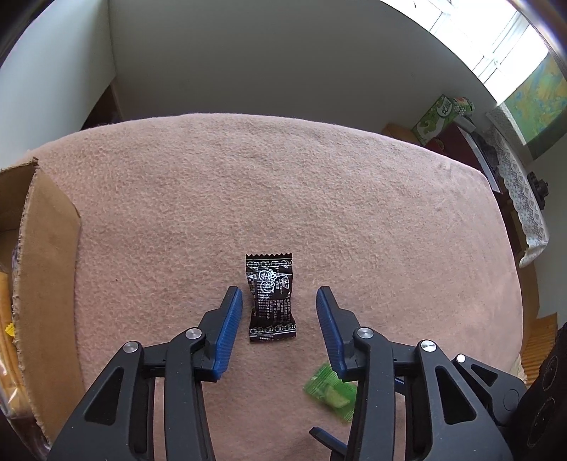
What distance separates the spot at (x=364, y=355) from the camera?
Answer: Roughly 2.8 inches.
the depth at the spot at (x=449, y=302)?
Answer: Roughly 6.4 inches.
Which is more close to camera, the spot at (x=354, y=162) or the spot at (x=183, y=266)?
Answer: The spot at (x=183, y=266).
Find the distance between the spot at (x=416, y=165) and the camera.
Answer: Roughly 8.9 inches.
